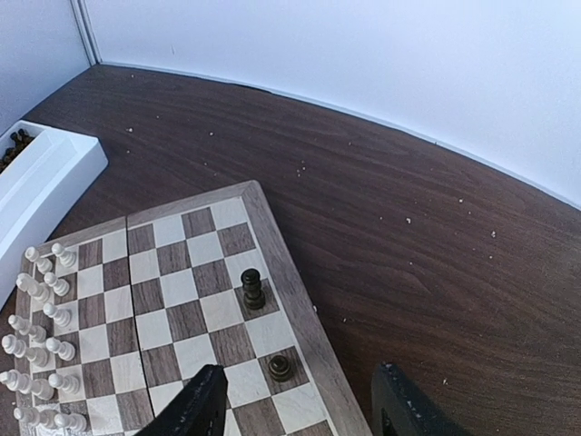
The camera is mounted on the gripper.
I need the distance from the fingertips to the square wooden chessboard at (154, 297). Answer: 0.186 m
